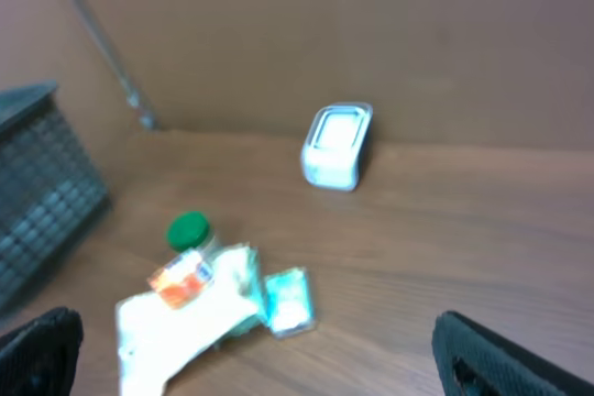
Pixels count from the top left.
Q1. Because of the basket at 11,199, which side of the frame is the safe lane, right or left?
A1. right

Q2. Scanning sideways across the image, starting from which edge, left or right, would the basket at 11,199 turn up sooner?
A2. left

